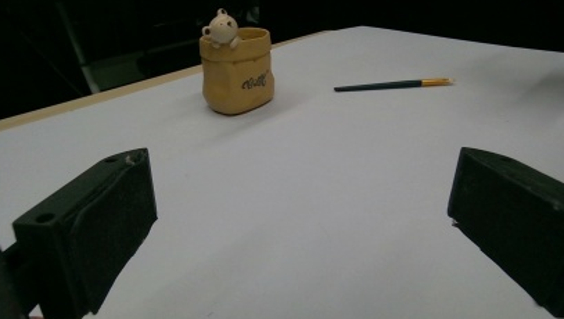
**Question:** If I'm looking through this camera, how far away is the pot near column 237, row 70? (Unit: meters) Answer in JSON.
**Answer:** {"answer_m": 0.312}

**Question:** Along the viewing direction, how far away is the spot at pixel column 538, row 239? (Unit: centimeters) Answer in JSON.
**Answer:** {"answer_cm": 6.7}

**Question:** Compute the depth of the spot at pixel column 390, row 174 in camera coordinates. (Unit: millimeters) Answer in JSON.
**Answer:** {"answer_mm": 240}

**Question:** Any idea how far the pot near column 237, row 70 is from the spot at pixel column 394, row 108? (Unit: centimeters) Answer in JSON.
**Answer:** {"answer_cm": 17.6}

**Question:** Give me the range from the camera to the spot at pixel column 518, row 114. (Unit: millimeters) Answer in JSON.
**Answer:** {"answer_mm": 310}

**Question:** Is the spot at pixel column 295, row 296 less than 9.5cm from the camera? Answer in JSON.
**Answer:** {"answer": false}

